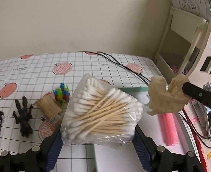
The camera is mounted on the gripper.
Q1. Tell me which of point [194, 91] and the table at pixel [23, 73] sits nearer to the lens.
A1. point [194, 91]

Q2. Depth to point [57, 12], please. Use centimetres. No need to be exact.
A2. 37 cm

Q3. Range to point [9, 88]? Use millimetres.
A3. 263 mm

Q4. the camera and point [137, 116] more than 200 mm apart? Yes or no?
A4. no

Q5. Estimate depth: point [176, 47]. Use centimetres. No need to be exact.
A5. 53 cm

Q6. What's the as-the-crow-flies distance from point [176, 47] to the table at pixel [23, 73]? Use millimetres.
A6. 729 mm

